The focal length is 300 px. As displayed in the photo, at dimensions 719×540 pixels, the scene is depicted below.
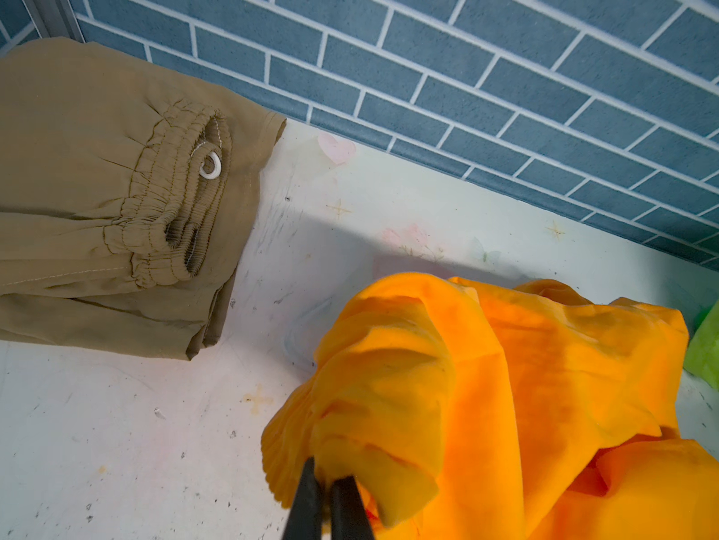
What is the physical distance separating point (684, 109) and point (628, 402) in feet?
1.133

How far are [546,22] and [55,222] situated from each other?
468 millimetres

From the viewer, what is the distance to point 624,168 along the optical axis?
0.467m

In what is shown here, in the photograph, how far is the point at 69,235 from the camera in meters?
0.188

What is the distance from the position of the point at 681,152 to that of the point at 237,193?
0.554 meters

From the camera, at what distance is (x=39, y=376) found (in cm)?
18.8

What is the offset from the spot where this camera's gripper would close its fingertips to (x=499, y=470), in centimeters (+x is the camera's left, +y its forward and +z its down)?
(-9.2, 8.8, 5.1)

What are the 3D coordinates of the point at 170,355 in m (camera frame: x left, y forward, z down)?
(0.132, 0.194, 0.056)

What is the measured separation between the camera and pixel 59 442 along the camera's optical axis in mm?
177

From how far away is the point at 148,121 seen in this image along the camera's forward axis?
0.263 metres

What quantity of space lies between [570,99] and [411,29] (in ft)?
0.668

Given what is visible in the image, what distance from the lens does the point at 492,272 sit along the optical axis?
40.1 cm

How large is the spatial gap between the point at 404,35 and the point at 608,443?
40.1 centimetres

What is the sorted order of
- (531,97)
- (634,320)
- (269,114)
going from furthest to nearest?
1. (531,97)
2. (269,114)
3. (634,320)

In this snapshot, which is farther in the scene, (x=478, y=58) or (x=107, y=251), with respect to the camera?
(x=478, y=58)

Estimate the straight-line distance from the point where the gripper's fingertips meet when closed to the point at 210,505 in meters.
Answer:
0.171

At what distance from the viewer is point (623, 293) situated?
0.476m

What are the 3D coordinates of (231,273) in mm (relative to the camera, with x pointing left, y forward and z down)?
(118, 264, 4)

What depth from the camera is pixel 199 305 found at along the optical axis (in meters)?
0.227

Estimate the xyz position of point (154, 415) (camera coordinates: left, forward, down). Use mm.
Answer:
(154, 204, 102)

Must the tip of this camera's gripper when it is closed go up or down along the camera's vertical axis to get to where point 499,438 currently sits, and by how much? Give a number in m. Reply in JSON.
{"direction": "down", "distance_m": 0.036}

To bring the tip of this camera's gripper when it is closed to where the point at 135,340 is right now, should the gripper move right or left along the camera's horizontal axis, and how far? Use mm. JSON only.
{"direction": "left", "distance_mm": 149}

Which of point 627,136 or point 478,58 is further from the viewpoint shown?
point 627,136

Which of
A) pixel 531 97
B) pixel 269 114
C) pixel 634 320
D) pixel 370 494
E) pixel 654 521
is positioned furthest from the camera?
pixel 531 97

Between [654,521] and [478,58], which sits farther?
[478,58]

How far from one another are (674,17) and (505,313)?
0.314m

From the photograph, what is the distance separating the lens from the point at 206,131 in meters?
0.289
